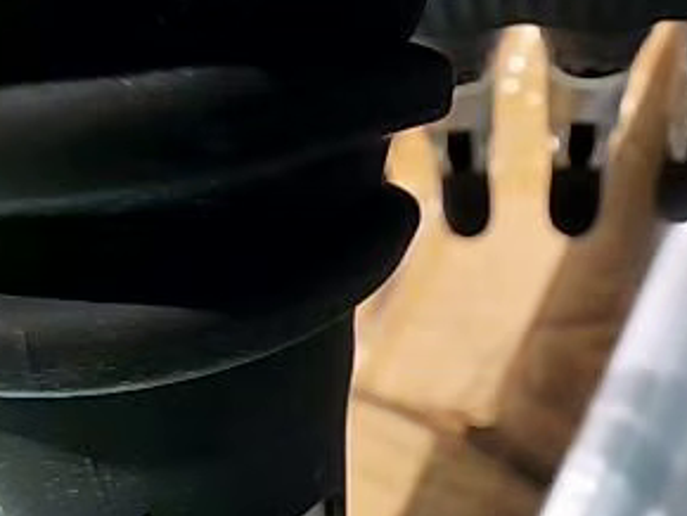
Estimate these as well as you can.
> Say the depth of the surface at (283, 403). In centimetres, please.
6.7 centimetres
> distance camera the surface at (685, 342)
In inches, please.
7.5 inches
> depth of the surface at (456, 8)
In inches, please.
3.5 inches
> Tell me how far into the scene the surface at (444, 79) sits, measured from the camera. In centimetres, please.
6.2 centimetres
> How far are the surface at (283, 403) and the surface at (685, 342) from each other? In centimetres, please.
16.2 centimetres
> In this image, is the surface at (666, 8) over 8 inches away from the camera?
no
